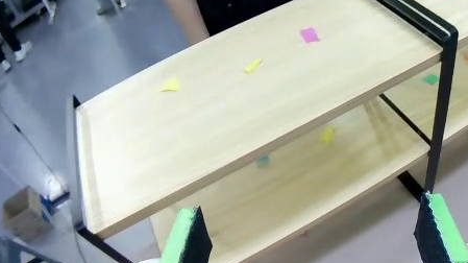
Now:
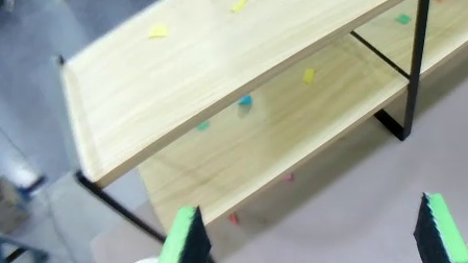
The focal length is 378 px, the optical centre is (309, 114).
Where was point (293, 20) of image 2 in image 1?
[307, 87]
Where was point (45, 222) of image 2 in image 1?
[66, 236]
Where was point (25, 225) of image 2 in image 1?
[46, 236]
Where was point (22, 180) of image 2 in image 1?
[48, 192]
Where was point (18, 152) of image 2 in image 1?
[45, 166]
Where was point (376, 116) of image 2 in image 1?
[399, 178]
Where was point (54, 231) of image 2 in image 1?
[74, 246]
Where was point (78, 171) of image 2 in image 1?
[80, 222]
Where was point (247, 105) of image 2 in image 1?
[263, 162]
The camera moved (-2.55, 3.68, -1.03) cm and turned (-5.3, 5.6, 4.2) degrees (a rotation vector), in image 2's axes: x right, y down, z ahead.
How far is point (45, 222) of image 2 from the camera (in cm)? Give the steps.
Match in image 1: (66, 236)
Lens distortion: too large to triangulate
Depth ≈ 165.4 cm
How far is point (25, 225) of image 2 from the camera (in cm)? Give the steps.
Match in image 1: (46, 236)
Lens distortion: too large to triangulate
Depth ≈ 165.3 cm
